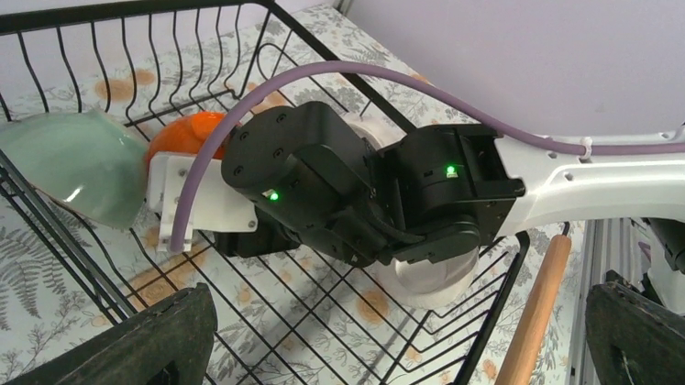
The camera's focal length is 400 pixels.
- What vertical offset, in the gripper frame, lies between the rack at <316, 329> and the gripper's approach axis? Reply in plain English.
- 26 centimeters down in the tool frame.
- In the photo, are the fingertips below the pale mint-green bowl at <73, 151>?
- Yes.
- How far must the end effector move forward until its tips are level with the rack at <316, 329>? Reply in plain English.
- Approx. 23 centimeters.
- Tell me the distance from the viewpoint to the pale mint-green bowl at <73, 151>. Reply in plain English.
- The camera is 30 centimeters from the pale mint-green bowl at <73, 151>.
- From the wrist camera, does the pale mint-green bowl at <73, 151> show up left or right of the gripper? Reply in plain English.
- From what I can see, left.
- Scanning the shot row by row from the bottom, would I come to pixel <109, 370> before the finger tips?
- Yes.
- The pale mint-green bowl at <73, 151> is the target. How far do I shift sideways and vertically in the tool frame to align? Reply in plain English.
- The sideways and vertical offset from the gripper's axis to the pale mint-green bowl at <73, 151> is 24 centimeters left and 5 centimeters down.
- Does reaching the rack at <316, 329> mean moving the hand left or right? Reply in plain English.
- Left, I think.
